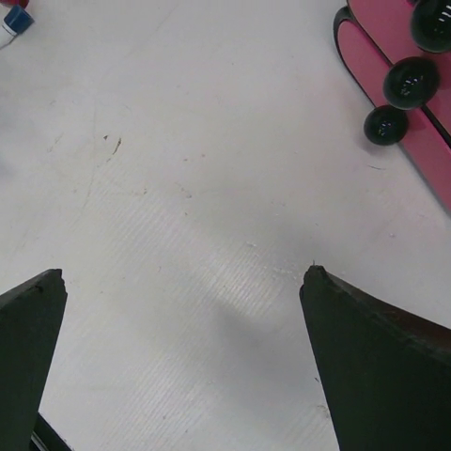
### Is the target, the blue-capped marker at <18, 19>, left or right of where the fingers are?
left

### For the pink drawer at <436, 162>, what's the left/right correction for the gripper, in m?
right by 0.176 m

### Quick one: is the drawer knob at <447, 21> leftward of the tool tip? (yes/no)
no

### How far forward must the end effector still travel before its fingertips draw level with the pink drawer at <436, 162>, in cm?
13.5 cm

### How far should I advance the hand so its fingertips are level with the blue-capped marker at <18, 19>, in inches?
14.5 in

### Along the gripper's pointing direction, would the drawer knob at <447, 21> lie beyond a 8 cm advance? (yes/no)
yes

